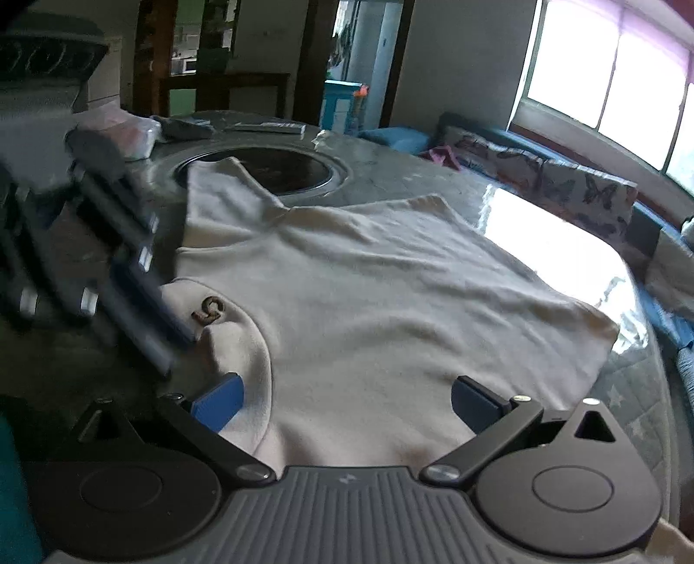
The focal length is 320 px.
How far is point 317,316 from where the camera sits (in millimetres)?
204

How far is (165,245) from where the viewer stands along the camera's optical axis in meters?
0.250

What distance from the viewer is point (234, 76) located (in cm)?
180.5

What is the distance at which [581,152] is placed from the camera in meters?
1.774

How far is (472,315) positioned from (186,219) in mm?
274

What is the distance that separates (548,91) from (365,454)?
286.9cm

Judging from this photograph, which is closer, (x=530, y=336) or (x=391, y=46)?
(x=530, y=336)

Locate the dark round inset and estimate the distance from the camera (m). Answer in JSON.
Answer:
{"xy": [264, 169], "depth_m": 0.432}

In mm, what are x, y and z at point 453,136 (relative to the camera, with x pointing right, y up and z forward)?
(609, 962, 1621)

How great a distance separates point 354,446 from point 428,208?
12.18 inches

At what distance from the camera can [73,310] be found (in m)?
0.089

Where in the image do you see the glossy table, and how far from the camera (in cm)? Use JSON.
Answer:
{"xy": [434, 173], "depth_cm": 55.1}

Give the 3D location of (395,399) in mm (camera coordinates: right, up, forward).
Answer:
(26, -52, 168)

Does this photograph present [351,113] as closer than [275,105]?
No

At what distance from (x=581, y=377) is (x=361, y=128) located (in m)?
4.154

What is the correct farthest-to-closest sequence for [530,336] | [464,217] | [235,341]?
[464,217], [530,336], [235,341]

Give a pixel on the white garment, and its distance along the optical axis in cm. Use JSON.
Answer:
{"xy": [368, 303], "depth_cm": 21.7}

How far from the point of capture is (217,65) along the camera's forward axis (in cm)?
167.3

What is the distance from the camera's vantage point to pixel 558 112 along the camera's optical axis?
5.902 ft

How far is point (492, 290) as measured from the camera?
0.857 ft
